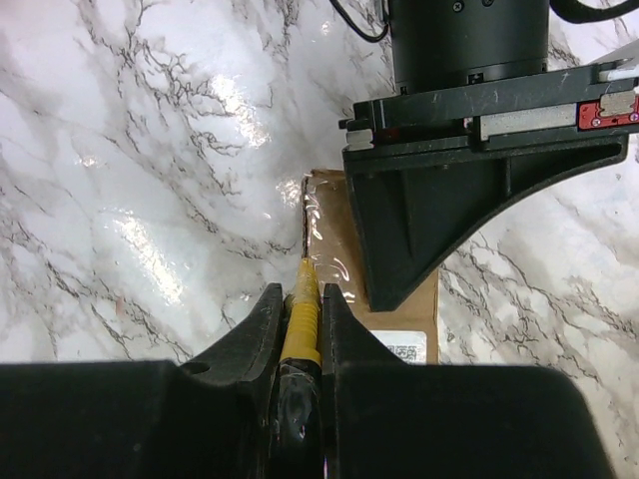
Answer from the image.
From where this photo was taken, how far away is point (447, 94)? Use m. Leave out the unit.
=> 0.128
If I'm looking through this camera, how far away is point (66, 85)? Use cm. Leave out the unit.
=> 26.5
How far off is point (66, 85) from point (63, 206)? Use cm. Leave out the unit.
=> 8.3
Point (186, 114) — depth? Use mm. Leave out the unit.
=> 271
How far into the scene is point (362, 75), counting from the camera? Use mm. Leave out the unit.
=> 283
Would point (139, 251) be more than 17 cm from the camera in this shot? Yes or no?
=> Yes
